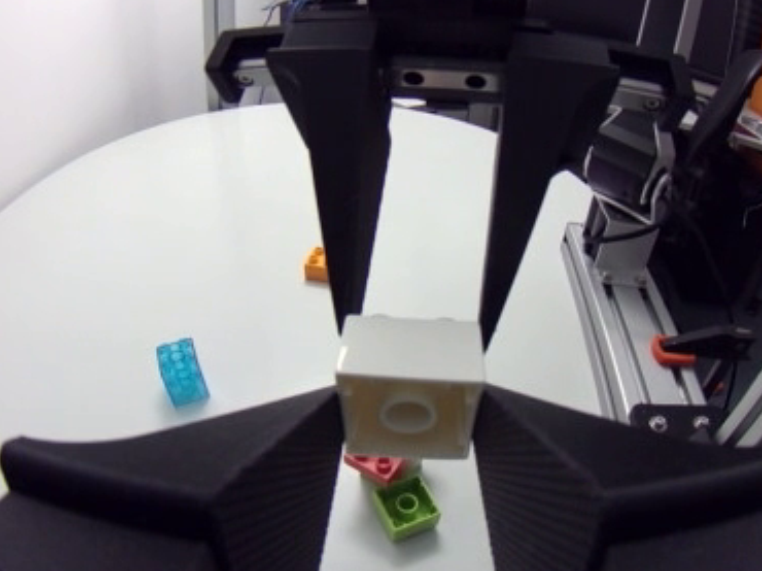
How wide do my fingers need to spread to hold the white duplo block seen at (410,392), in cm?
3.0 centimeters
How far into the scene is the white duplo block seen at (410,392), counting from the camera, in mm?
97 millimeters
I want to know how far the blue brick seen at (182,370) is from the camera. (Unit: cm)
31.4 centimeters
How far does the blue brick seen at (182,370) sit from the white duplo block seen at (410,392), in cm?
27.7 centimeters
